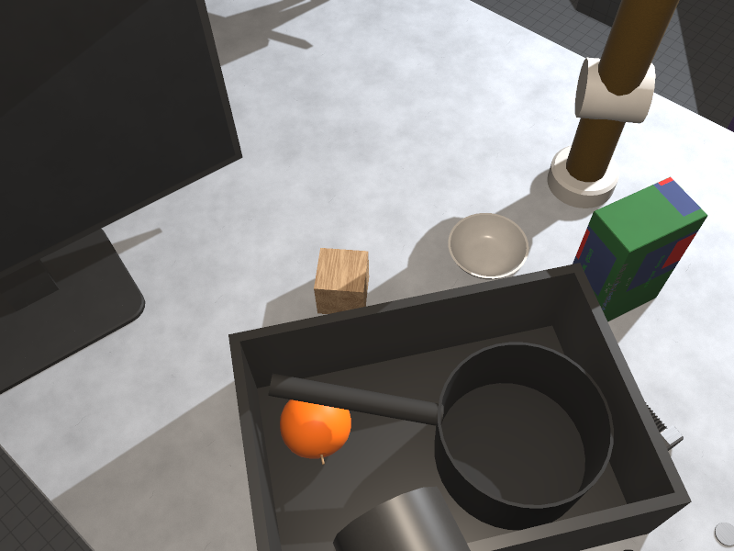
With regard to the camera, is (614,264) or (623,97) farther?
(623,97)

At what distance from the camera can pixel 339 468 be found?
766 mm

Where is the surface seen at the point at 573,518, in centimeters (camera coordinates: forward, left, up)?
(62.0, -18.1, -21.2)

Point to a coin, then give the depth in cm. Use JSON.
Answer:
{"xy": [725, 534], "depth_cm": 72.3}

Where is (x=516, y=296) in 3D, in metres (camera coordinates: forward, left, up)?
(0.772, -0.162, -0.022)

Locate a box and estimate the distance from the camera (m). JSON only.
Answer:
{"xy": [638, 245], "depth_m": 0.716}

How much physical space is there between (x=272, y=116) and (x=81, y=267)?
1.161 ft

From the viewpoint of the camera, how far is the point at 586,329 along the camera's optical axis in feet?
2.475

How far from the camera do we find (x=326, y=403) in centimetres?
69.2

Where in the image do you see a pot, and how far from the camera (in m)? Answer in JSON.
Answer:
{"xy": [499, 430], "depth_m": 0.782}

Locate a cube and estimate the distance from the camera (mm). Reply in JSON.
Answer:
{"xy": [341, 280], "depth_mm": 830}

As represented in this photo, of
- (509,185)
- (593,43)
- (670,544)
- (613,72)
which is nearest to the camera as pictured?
(670,544)

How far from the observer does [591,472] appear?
0.719 metres

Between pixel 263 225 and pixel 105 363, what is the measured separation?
26.4cm

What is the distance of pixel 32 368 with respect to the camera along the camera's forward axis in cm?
82.9

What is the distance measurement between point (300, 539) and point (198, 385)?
215mm

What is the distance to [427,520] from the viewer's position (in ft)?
0.972

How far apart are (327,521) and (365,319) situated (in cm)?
21.3

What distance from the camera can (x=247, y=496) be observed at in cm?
75.5

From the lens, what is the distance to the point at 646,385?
0.815 metres

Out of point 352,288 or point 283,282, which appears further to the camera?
point 283,282
